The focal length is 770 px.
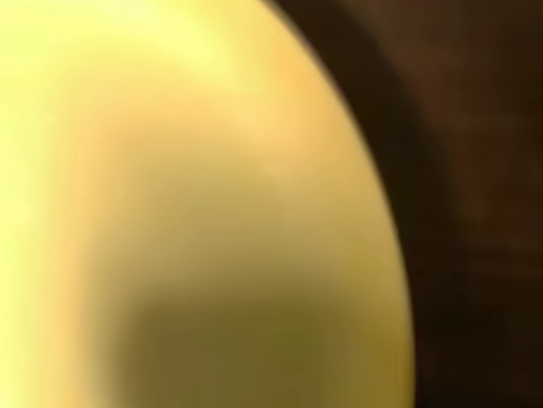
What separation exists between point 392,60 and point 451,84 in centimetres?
1.5

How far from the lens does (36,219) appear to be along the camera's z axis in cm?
14.8

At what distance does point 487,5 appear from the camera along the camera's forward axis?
7.79 inches

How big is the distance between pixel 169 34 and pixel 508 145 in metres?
0.084

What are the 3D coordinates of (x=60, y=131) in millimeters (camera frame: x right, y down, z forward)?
(-42, -14, 148)

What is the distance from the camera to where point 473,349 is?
0.170 metres

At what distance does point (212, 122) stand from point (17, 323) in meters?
0.055

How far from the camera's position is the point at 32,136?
0.487 feet

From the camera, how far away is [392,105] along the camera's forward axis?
7.38 inches

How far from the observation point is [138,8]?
14.8cm

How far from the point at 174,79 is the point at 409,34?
71 millimetres

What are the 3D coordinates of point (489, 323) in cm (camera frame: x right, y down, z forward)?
(4.5, 2.5, 17.2)

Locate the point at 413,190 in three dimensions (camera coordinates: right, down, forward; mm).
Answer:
(31, -3, 181)

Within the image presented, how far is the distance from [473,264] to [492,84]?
44 mm

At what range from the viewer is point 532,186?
0.183 meters

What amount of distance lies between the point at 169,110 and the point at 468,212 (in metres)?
0.073

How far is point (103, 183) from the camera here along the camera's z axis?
0.148 meters

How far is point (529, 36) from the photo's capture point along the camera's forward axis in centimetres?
19.5
